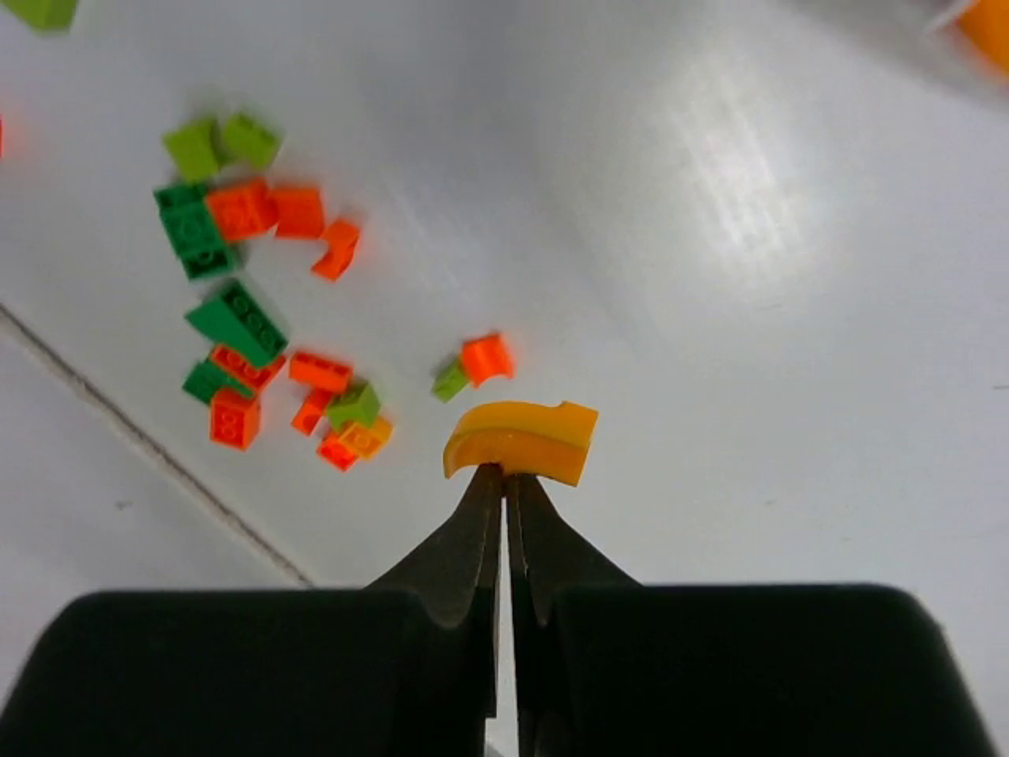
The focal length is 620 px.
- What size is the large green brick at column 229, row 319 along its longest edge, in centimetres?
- That's around 3.1 centimeters.
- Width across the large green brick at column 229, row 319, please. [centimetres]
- Around 1.9 centimeters, I'd say.
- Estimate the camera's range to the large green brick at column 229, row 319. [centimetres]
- 22.9 centimeters.
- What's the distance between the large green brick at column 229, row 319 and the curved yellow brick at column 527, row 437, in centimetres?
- Somewhere around 15.2 centimeters.
